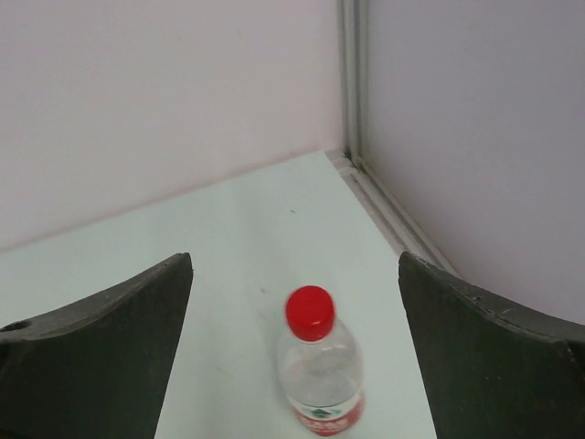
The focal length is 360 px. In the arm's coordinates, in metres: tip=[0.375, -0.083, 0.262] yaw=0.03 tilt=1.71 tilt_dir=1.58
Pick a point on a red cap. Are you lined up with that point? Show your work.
Red cap: pixel (309, 308)
Going straight down, the gripper lands at: (325, 392)
Offset right in the image ≈ -0.001 m
Offset up in the image ≈ 0.023 m
Image right, in the arm's axes = (cos(yaw), sin(yaw)) = (cos(0.03), sin(0.03)) = (1.000, 0.030)
Image up, in the arm's axes = (-sin(yaw), cos(yaw)) = (-0.030, 1.000)
Move = offset right · image right + offset up · image up = -0.001 · (1.000, 0.030) + 0.023 · (-0.030, 1.000) = (-0.002, 0.023) m
New position = tip + move = (0.375, -0.083) + (-0.002, 0.023) = (0.373, -0.060) m
Distance to move = √((-0.002)² + 0.023²) = 0.023 m
Lined up (within 0.02 m)? 0.023 ≥ 0.02, so no
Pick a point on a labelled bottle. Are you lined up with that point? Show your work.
Labelled bottle: pixel (320, 356)
Going straight down, the gripper lands at: (325, 392)
Offset right in the image ≈ 0.000 m
Offset up in the image ≈ 0.009 m
Image right, in the arm's axes = (cos(yaw), sin(yaw)) = (cos(0.03), sin(0.03)) = (1.000, 0.030)
Image up, in the arm's axes = (-sin(yaw), cos(yaw)) = (-0.030, 1.000)
Move = offset right · image right + offset up · image up = 0.000 · (1.000, 0.030) + 0.009 · (-0.030, 1.000) = (0.000, 0.009) m
New position = tip + move = (0.375, -0.083) + (0.000, 0.009) = (0.375, -0.074) m
Distance to move = √(0.000² + 0.009²) = 0.009 m
Lined up (within 0.02 m)? 0.009 < 0.02, so yes
